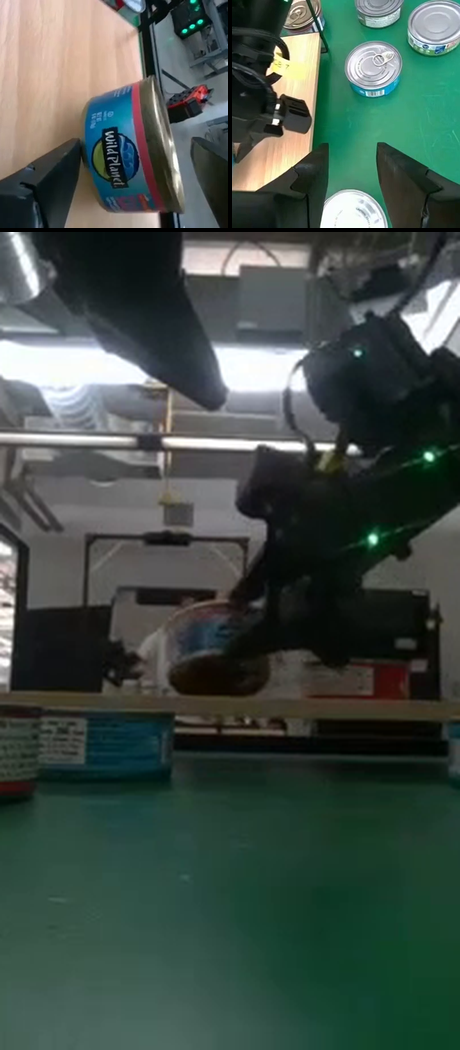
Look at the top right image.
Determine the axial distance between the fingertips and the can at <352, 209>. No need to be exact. It's 10 cm.
